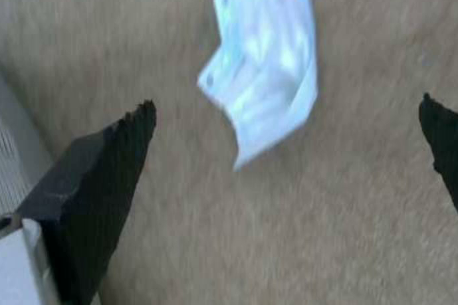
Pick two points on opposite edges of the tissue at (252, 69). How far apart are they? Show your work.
Real size ≈ 10.8 cm
Edges: (197, 82), (316, 56)
Apparent size = √((316 - 197)² + (82 - 56)²) = 122 px
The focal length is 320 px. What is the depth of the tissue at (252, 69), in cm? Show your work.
Distance from the camera = focal length × real size / apparent size = 320 × 10.8 / 122 = 28.3 cm
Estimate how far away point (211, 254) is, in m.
0.290
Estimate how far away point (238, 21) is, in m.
0.291
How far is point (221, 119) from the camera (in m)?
0.299
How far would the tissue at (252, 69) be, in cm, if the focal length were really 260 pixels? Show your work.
Distance from the camera = focal length × real size / apparent size = 260 × 10.8 / 122 = 23.0 cm
